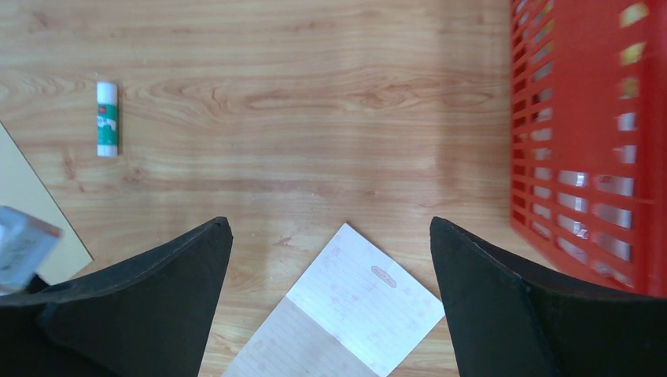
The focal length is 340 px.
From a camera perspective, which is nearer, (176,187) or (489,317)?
(489,317)

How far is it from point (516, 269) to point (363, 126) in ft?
0.951

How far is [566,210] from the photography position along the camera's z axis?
0.705ft

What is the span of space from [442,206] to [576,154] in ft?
0.534

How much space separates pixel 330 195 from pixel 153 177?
21.2 centimetres

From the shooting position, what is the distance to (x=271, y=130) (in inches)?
14.85

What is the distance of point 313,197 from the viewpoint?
0.374 meters

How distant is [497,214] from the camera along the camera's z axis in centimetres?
35.0

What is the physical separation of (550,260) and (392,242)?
153mm

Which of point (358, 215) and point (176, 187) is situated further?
point (176, 187)

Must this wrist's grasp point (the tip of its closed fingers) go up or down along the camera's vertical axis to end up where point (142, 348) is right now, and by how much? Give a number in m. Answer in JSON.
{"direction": "down", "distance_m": 0.022}

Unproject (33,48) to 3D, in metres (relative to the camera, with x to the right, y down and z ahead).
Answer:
(-0.364, -0.170, 0.411)

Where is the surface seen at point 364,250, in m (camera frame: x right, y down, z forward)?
(0.037, 0.070, 0.366)

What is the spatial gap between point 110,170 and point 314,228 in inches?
10.15

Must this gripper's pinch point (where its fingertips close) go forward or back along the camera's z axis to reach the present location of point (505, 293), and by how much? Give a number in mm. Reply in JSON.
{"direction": "back", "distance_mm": 65}

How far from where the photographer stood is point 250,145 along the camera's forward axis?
1.250ft

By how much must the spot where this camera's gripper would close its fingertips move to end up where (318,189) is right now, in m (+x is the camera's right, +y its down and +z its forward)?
(-0.007, -0.015, 0.224)

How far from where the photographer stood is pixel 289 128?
0.375 metres

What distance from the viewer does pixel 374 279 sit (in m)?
0.369

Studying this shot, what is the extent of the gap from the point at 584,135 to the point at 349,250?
0.779 feet

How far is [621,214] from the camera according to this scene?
14.9 centimetres

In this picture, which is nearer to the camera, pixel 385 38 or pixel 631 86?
pixel 631 86

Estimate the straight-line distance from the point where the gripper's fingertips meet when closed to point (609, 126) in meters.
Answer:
0.151

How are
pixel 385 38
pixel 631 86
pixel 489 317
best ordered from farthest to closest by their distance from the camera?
pixel 385 38 → pixel 631 86 → pixel 489 317

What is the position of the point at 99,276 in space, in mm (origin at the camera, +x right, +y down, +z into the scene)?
(-58, 23, 84)

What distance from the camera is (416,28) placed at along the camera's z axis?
0.353 m

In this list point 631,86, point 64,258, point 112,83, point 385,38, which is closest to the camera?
point 631,86
